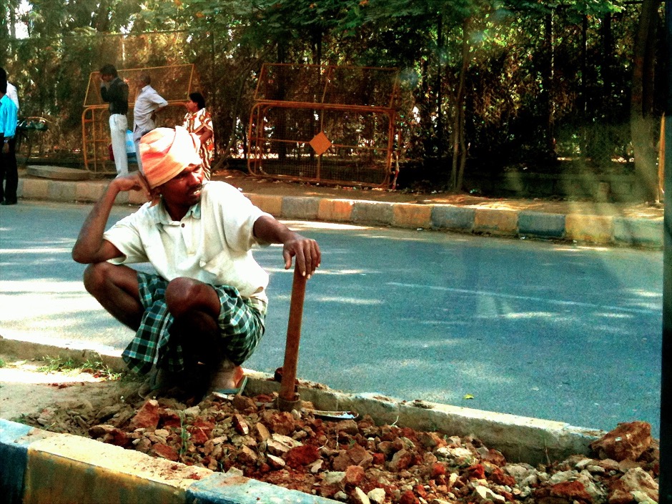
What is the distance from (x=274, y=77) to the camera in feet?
48.5

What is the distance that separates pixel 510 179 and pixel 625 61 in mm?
2464

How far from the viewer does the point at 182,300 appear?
3221 millimetres

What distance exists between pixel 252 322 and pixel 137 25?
18.6m

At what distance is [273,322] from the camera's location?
5.52 m

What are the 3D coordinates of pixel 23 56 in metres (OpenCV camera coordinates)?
(-7.02, -4.39, 18.12)

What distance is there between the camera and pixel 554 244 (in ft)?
31.1

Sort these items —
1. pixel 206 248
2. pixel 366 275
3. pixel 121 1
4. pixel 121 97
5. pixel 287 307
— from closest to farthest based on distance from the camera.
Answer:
pixel 206 248 < pixel 287 307 < pixel 366 275 < pixel 121 97 < pixel 121 1

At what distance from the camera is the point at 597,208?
11.1 meters

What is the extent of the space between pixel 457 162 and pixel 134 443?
36.3 ft

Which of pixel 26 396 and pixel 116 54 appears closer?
pixel 26 396

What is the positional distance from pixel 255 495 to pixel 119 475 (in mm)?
468

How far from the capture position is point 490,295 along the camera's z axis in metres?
6.49

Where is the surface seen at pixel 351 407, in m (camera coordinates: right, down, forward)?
(0.06, 0.64, 3.35)

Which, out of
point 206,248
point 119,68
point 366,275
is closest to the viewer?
point 206,248

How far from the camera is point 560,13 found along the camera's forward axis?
12453 millimetres

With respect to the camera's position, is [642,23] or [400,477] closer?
[400,477]

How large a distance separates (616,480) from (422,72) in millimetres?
11606

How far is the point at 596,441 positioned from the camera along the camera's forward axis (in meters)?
2.88

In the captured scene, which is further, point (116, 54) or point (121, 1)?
point (121, 1)

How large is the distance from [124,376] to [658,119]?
1008cm

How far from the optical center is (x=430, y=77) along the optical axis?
13531mm

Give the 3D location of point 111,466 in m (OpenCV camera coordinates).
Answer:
(-0.71, 0.68, 2.55)
